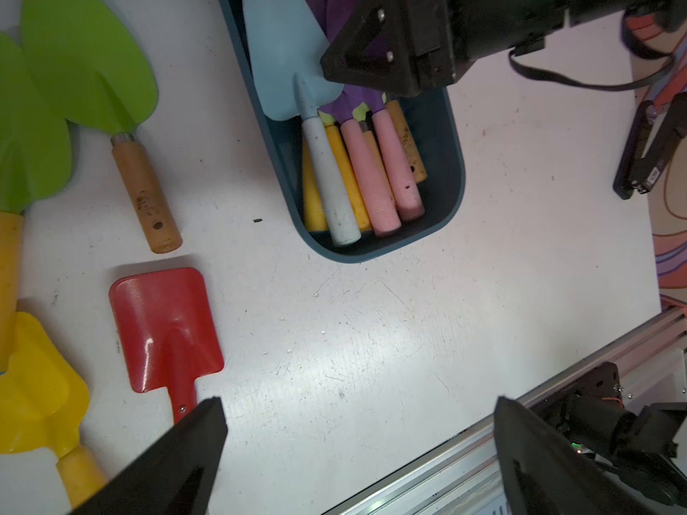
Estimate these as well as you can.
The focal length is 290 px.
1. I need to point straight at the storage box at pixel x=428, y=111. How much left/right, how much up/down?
6.9 centimeters right and 7.6 centimeters up should do it.
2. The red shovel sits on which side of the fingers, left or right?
Looks like left.
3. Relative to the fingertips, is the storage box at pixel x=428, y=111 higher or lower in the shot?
The storage box at pixel x=428, y=111 is higher in the shot.
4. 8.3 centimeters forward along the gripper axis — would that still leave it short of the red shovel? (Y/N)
Y
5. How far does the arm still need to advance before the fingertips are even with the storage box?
Looks like 24.2 centimeters.
